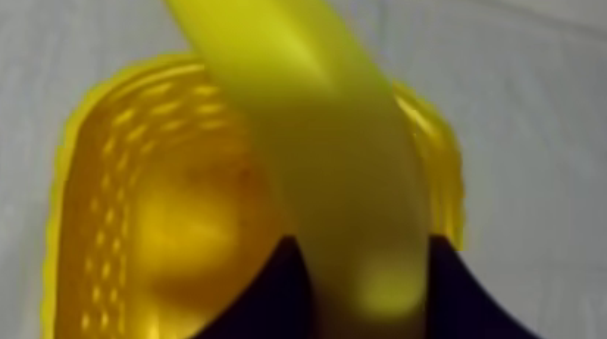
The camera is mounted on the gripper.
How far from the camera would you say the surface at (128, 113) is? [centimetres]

25.7 cm.

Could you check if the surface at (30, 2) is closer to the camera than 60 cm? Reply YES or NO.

YES.

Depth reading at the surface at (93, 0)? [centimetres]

35.6 cm.

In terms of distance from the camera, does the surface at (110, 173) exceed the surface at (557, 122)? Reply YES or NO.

NO.

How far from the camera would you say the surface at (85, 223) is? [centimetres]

23.7 cm.

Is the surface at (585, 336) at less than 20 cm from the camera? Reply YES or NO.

NO.

